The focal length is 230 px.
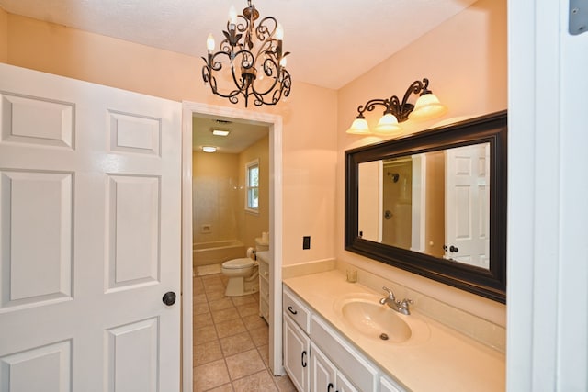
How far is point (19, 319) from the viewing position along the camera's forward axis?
38.4 inches

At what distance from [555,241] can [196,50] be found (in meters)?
1.89

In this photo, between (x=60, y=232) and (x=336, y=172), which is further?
(x=336, y=172)

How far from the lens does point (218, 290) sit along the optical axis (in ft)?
11.4

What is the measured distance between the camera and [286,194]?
6.20 feet

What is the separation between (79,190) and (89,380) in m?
0.92

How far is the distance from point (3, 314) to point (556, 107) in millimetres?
1830

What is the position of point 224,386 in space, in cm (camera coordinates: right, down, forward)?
(-53, 146, 176)

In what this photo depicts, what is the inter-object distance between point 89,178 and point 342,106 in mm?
1855

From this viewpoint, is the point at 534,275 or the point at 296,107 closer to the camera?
the point at 534,275

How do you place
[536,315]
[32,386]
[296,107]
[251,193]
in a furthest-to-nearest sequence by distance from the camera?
[251,193], [296,107], [32,386], [536,315]

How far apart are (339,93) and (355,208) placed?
3.50 feet

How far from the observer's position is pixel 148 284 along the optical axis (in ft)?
4.11

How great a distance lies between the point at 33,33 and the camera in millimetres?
1228

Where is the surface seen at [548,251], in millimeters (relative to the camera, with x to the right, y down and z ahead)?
(414, 90, 374)

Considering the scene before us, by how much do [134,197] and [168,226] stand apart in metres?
0.23

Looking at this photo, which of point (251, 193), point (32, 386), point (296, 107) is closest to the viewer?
point (32, 386)

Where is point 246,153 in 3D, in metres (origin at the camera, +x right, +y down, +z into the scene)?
(-0.95, -0.85, 4.63)

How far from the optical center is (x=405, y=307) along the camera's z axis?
4.46 ft

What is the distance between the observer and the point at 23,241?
38.6 inches

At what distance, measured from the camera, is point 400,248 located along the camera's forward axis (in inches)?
59.1

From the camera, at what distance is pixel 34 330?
3.28ft
